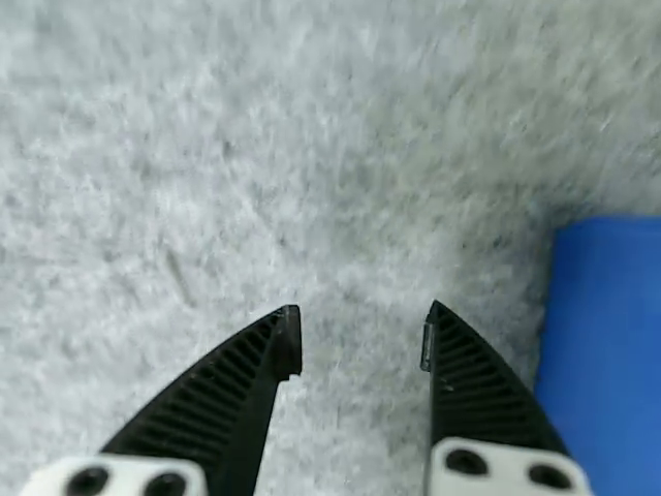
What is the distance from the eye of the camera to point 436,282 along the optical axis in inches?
5.82

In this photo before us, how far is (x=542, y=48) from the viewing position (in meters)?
0.122

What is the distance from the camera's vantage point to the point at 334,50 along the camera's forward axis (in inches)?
4.71

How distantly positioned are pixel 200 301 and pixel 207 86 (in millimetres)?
66

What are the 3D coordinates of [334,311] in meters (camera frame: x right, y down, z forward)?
(0.005, 0.023, 0.152)

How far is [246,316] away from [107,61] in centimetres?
8.3

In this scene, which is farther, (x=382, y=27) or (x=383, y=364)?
(x=383, y=364)

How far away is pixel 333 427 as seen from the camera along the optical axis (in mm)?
172

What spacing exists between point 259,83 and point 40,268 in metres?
0.086

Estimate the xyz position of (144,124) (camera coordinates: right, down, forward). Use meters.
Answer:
(-0.047, -0.031, 0.126)

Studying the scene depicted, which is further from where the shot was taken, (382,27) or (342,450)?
(342,450)

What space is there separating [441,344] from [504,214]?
51 mm

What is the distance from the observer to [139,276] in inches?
5.71

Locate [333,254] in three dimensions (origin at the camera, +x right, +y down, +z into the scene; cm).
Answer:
(0.4, 0.4, 14.4)

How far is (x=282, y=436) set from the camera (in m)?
0.173

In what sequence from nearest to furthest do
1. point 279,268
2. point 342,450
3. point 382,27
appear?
point 382,27 → point 279,268 → point 342,450

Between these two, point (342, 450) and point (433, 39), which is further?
point (342, 450)

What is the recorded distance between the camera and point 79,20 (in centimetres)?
11.3

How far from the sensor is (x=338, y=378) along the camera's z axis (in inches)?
6.41

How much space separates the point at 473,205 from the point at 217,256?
0.078 metres

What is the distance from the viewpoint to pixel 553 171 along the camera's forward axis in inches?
5.28

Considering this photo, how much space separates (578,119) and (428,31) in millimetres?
48

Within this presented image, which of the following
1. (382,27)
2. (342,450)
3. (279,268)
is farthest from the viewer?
(342,450)
